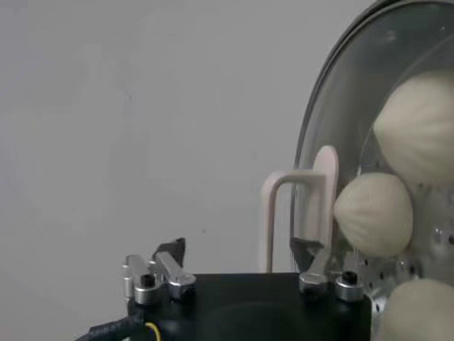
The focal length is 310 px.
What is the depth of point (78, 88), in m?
0.523
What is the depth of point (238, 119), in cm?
52.9
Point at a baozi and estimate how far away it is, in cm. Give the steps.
Location: (437, 113)
Edges: (435, 70), (435, 183)
Size in the image = 183 - 70 = 113 px
Physical size ≈ 7.3 cm
Distance from the camera = focal length · physical size / size in the image = 310 · 7.3 / 113 = 20.0 cm
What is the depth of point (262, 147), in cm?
53.5
